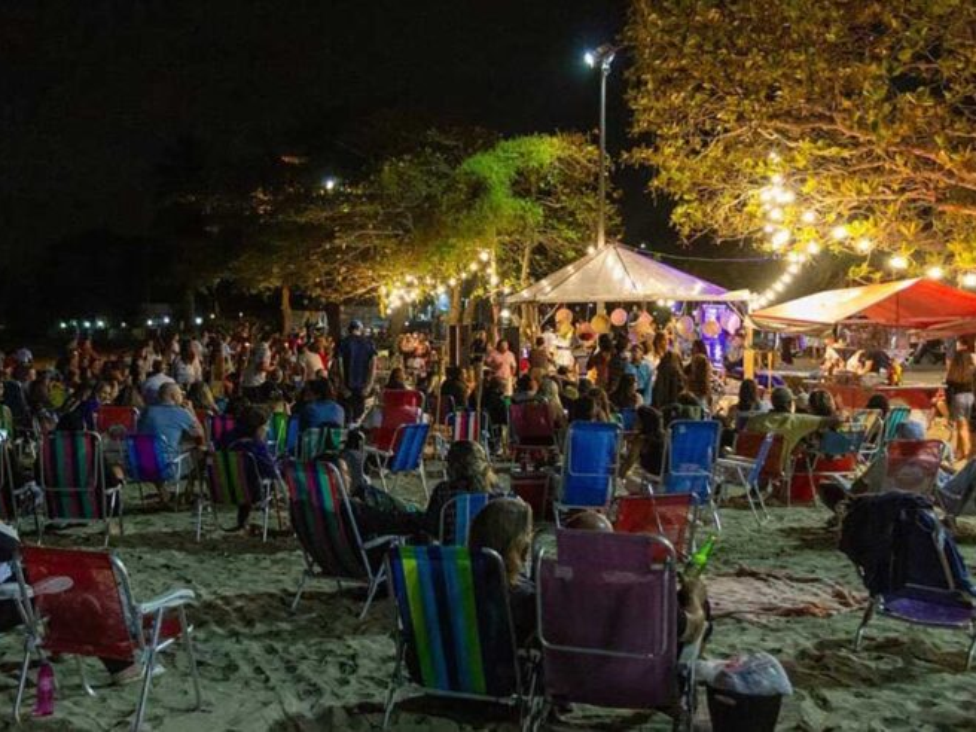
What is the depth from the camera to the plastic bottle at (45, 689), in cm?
418.4
